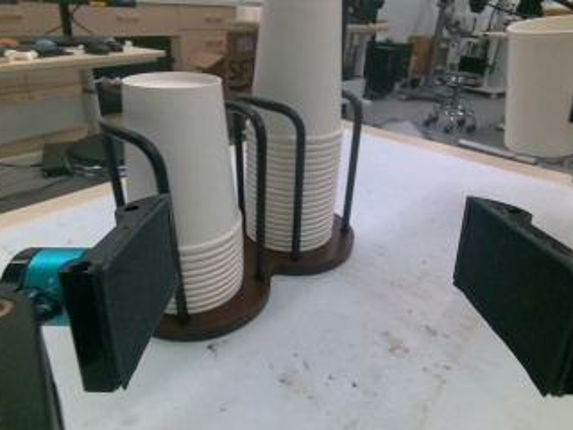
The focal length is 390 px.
farther from viewpoint the spot at x=394, y=228 vs the spot at x=511, y=196 = The spot at x=511, y=196.
measured depth of the spot at x=51, y=208 = 15 in.
camera-to-spot at x=61, y=230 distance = 14 in.
distance to the spot at x=529, y=208 minus distance to the spot at x=484, y=206 = 14 in.
